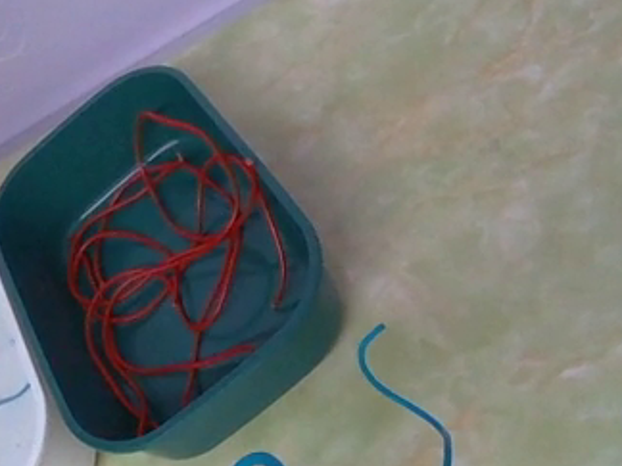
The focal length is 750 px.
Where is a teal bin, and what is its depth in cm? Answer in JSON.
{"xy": [306, 311], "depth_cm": 35.8}
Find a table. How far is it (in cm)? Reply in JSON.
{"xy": [592, 198], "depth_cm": 38.9}
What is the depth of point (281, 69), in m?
0.525
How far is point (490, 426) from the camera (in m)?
0.364
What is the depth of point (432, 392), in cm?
38.3
